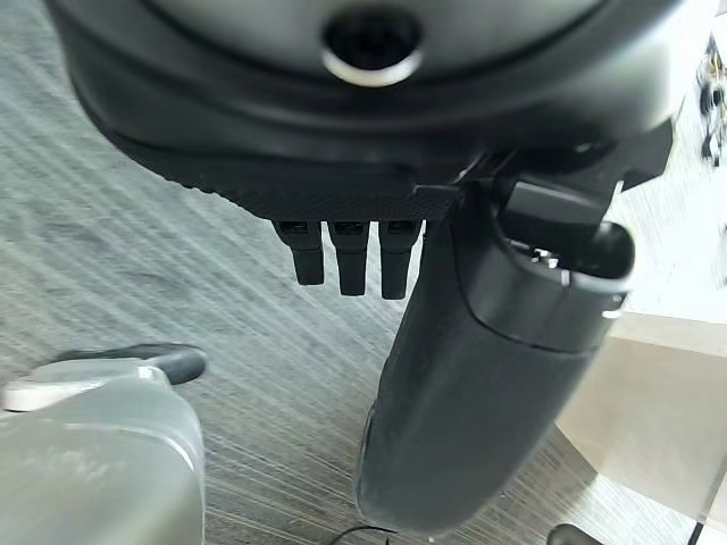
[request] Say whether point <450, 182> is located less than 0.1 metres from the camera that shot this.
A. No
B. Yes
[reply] B.
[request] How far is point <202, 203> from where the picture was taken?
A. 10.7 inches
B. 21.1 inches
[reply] B.
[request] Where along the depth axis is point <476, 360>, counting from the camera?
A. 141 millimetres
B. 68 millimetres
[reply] B.
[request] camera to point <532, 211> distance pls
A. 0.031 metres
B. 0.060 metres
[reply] B.
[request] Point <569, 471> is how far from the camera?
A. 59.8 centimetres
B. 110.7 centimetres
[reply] B.
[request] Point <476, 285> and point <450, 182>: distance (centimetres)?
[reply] 1.9 centimetres
